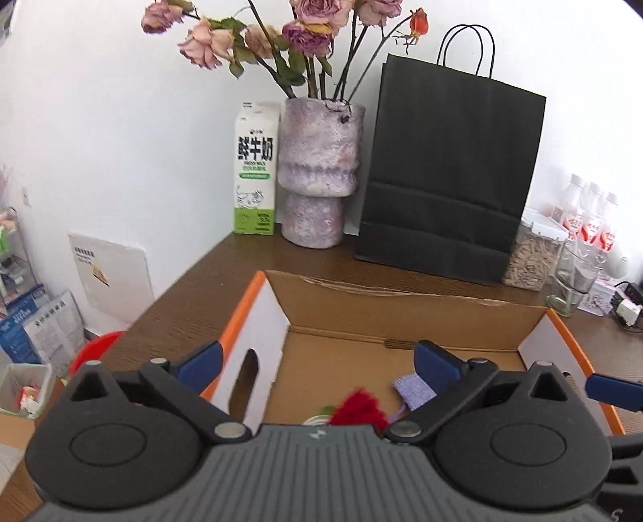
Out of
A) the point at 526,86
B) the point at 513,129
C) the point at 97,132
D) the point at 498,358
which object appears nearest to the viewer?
the point at 498,358

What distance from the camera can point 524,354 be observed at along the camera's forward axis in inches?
11.43

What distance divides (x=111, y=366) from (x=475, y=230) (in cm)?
51.4

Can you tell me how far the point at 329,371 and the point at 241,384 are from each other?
101 millimetres

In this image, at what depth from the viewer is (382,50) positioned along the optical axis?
1.326ft

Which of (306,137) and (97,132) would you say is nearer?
(306,137)

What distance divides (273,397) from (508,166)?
1.414 feet

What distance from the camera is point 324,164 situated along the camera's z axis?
16.50 inches

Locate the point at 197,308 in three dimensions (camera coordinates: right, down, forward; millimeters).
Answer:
(-146, 48, 338)

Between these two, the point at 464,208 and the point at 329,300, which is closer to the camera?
the point at 329,300

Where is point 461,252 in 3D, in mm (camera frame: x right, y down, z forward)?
(228, -26, 442)

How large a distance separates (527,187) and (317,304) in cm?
35.6

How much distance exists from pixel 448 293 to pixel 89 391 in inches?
17.71

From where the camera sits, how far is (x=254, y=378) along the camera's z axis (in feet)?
0.730

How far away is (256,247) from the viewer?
0.493 meters

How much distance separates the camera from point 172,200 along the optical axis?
65.0 cm

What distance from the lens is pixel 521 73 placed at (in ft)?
1.189

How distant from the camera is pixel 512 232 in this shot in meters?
0.401

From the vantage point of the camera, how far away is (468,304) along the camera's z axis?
0.933ft

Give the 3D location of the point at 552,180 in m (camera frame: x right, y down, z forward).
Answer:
(0.457, -0.172, 0.438)

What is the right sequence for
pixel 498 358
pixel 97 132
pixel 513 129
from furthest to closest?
pixel 97 132, pixel 513 129, pixel 498 358

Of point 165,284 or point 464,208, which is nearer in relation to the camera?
point 464,208

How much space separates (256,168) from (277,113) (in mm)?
99
